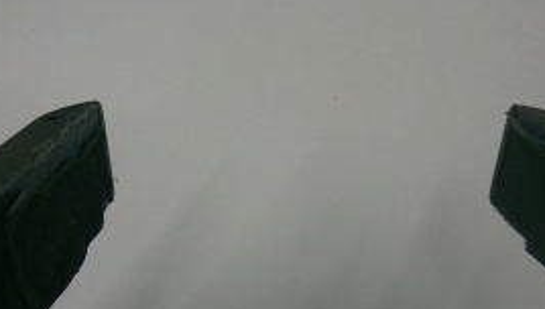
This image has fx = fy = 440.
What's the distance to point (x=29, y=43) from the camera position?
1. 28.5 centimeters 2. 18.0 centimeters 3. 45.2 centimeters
1. 28.5 centimeters
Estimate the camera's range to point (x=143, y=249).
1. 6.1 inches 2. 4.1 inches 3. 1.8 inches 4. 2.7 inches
1. 6.1 inches
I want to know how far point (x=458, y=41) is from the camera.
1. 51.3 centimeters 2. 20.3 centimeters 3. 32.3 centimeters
2. 20.3 centimeters
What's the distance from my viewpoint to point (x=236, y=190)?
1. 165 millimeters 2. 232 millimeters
1. 165 millimeters
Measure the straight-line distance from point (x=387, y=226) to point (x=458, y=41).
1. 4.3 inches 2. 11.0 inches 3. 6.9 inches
1. 4.3 inches
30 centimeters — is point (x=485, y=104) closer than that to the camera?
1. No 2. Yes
2. Yes
